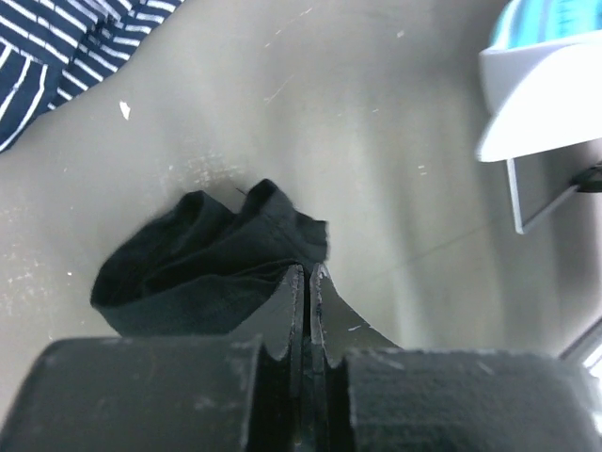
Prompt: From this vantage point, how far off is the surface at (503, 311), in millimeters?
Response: 322

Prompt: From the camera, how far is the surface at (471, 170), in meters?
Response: 0.280

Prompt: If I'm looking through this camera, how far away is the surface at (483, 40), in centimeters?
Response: 27.3

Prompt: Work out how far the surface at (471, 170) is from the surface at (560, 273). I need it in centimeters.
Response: 18.7

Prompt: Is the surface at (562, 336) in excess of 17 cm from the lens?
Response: Yep.

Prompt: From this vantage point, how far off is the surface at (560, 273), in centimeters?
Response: 37.3

